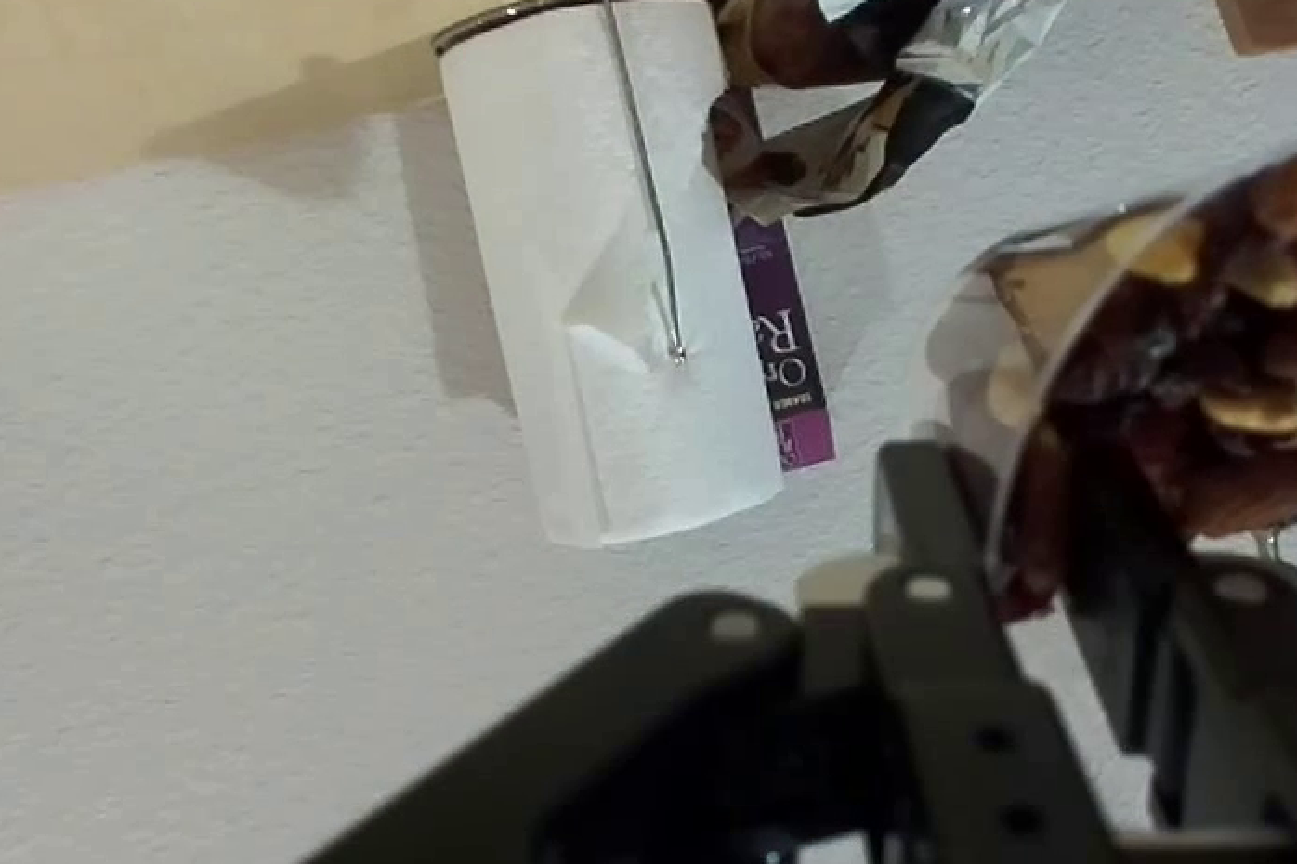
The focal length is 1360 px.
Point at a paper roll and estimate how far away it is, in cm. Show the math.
Location: (649, 433)
Edges: (568, 8), (682, 529)
Size in pixels = √((682 − 568)² + (529 − 8)²) = 533 px
Physical size ≈ 28.6 cm
Depth = focal length × physical size ÷ size in pixels = 1360 × 28.6 ÷ 533 = 73.0 cm
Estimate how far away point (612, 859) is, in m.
0.10
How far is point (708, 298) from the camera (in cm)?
75.2
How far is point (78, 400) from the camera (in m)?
0.96
